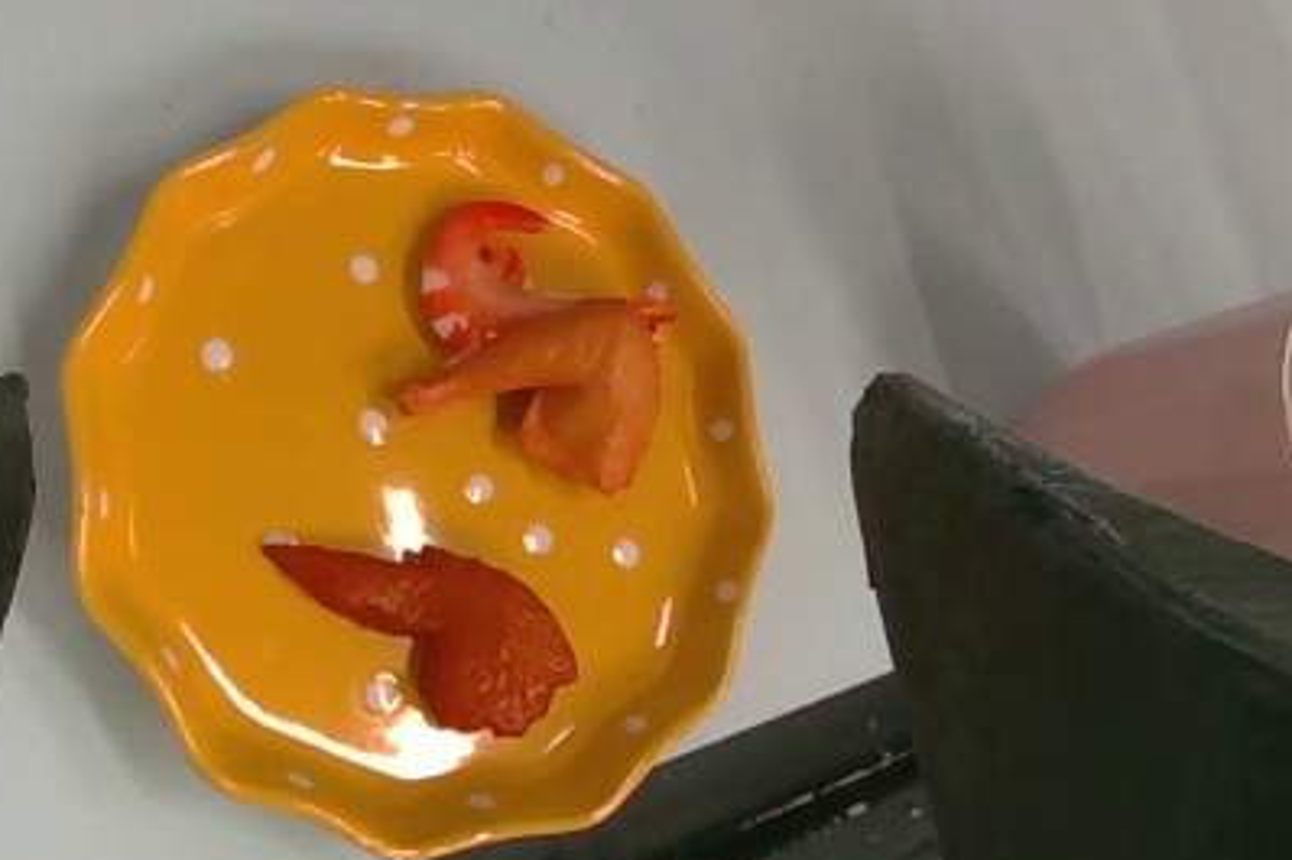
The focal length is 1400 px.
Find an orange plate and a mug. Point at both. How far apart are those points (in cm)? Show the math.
Orange plate: pixel (248, 345), depth ≈ 35.9 cm
Mug: pixel (1270, 420), depth ≈ 36.9 cm
Offset in the image plane ≈ 27.1 cm
Depth offset = 36.9 − 35.9 = 1.0 cm
Distance = √(offset in the image plane² + depth offset²) = √(27.1² + 1.0²) = 27.1 cm
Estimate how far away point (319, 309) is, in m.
0.371
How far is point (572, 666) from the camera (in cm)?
35.3
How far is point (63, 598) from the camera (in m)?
0.332
